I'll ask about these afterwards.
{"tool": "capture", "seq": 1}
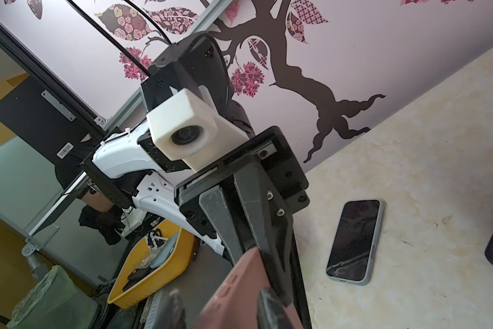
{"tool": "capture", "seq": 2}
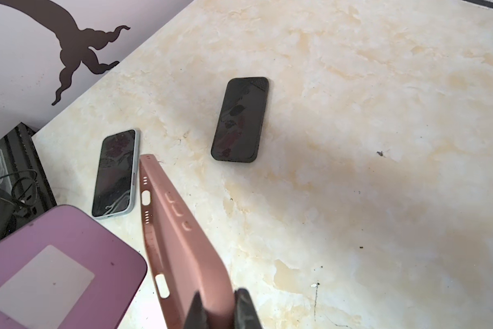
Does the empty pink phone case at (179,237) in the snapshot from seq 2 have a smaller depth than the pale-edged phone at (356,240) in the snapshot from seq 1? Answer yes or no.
Yes
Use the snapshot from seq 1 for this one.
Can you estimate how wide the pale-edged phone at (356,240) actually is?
71mm
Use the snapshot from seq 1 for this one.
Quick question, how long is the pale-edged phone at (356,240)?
146mm
